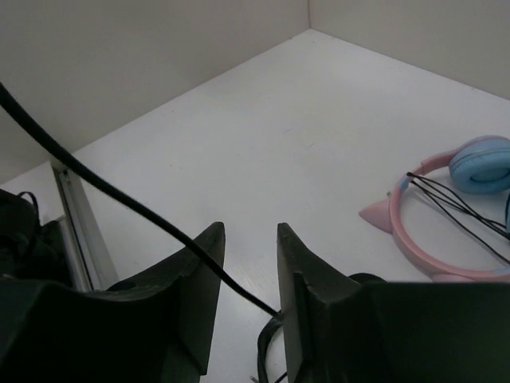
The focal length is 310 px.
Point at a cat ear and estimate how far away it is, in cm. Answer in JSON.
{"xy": [376, 215], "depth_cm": 42.5}
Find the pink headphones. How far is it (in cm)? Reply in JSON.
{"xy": [479, 165], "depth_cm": 38.5}
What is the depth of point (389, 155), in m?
0.507
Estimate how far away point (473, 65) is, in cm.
55.7
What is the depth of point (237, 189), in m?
0.522
